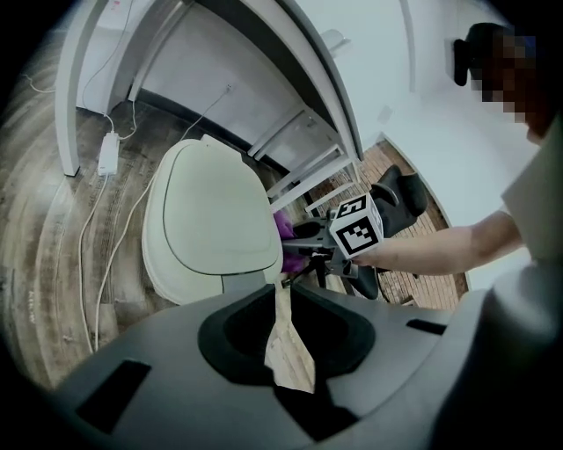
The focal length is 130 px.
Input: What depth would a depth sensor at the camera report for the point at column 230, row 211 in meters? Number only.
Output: 0.185
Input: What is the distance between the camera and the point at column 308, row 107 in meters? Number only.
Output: 0.873
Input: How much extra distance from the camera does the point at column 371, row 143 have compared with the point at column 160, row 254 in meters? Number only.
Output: 1.320
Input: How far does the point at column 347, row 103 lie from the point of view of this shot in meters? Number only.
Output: 0.333
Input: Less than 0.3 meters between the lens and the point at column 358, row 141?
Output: No.
